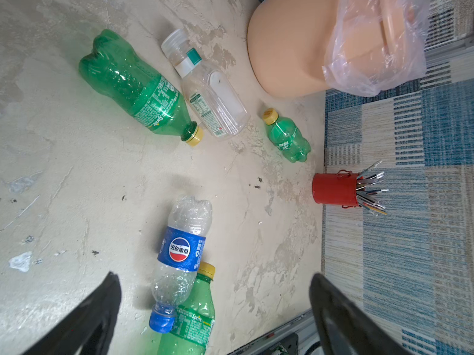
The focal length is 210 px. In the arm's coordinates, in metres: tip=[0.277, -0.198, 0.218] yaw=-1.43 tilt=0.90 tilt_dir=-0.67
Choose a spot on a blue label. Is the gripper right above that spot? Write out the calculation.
Blue label: pixel (182, 245)
Spot straight below the gripper: (96, 226)
Offset right in the image ≈ 0.085 m
Offset up in the image ≈ -0.024 m
Image right, in the arm's axes = (cos(yaw), sin(yaw)) = (cos(-1.43), sin(-1.43)) = (0.140, -0.990)
Image up, in the arm's axes = (-sin(yaw), cos(yaw)) = (0.990, 0.140)
Move = offset right × image right + offset up × image up = 0.085 × (0.140, -0.990) + (-0.024) × (0.990, 0.140) = (-0.012, -0.088) m
Goal = tip + move = (0.277, -0.198) + (-0.012, -0.088) = (0.265, -0.286) m
Distance to move = √((-0.012)² + (-0.088)²) = 0.089 m
Lined up (within 0.02 m)? 0.089 ≥ 0.02, so no
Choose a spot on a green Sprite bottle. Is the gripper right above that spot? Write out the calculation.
Green Sprite bottle: pixel (119, 76)
Spot straight below the gripper: (96, 226)
Offset right in the image ≈ 0.001 m
Offset up in the image ≈ 0.152 m
Image right, in the arm's axes = (cos(yaw), sin(yaw)) = (cos(-1.43), sin(-1.43)) = (0.140, -0.990)
Image up, in the arm's axes = (-sin(yaw), cos(yaw)) = (0.990, 0.140)
Move = offset right × image right + offset up × image up = 0.001 × (0.140, -0.990) + 0.152 × (0.990, 0.140) = (0.151, 0.020) m
Goal = tip + move = (0.277, -0.198) + (0.151, 0.020) = (0.428, -0.178) m
Distance to move = √(0.151² + 0.020²) = 0.152 m
Lined up (within 0.02 m)? 0.152 ≥ 0.02, so no
